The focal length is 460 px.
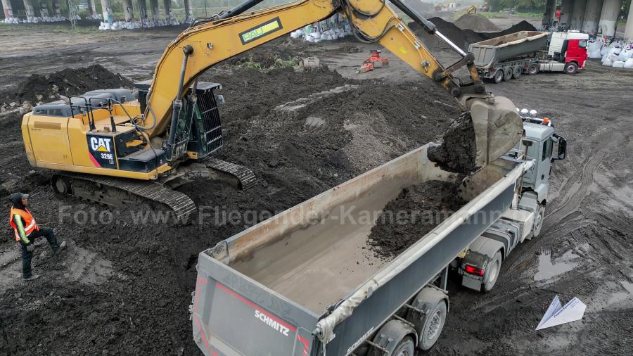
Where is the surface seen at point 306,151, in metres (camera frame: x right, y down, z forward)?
(-0.25, -0.66, 11.44)

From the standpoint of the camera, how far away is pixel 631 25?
29281 mm

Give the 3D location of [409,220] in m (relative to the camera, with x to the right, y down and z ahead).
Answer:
(1.50, 0.68, 7.35)

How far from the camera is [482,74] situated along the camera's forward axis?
21547mm

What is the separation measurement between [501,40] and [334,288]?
70.4ft

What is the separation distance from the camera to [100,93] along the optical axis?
362 inches

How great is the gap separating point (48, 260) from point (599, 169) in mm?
12766

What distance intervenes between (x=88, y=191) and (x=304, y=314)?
676cm

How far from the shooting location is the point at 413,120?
14312mm

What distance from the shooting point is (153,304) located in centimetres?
625

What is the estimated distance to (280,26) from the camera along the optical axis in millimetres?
7191

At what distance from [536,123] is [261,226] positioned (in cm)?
567

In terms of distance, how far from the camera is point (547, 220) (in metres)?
9.22

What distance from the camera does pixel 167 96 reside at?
8000 mm

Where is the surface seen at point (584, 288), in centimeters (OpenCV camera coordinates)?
(411, 169, 702)

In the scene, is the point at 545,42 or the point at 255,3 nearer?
the point at 255,3

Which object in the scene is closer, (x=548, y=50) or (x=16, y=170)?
(x=16, y=170)

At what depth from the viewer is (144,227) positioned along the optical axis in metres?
7.84

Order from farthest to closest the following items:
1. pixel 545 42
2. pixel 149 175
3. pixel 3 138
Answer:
pixel 545 42, pixel 3 138, pixel 149 175

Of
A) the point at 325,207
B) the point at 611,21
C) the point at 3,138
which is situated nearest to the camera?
the point at 325,207

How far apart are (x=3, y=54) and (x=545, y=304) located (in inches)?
1349

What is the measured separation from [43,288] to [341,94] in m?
11.4

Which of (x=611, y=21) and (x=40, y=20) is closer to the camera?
(x=611, y=21)
